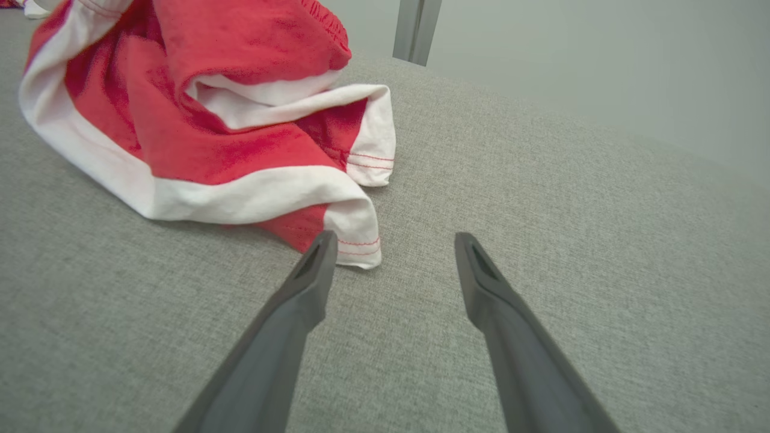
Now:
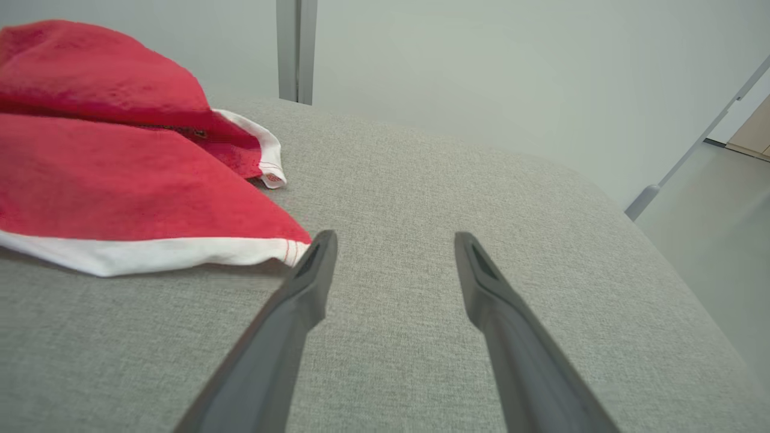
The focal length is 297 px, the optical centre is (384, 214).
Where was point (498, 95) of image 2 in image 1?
[656, 74]
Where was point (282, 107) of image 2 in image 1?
[419, 72]
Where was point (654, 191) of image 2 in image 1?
out of view
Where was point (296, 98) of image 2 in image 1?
[410, 57]
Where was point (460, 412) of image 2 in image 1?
out of view
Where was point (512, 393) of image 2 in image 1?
on the gripper
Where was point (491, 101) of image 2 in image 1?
[643, 81]
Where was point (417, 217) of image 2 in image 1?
[601, 229]
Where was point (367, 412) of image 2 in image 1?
out of view
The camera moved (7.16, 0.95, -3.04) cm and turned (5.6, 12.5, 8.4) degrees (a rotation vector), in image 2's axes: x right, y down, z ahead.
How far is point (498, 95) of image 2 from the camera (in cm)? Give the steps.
Match in image 1: (656, 74)
Lens distortion: too large to triangulate
Depth by eye ≈ 65.9 cm
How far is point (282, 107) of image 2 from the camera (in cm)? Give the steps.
Match in image 1: (419, 72)
Lens distortion: small
Without the rotation = (419, 72) rotated by (-5.6, -12.5, -8.4) degrees = (336, 107)
Shift in x = 336 − 282 = 54 px
Pixels from centre = 336 − 384 = -48 px
Depth = (focal length × move right − pixels from centre × move ahead) ÷ shift = (297 × 7.16 − (-48) × (-3.04)) ÷ 54 = (2126.52 − 145.92) ÷ 54 = 1980.6 ÷ 54 = 36.7 cm
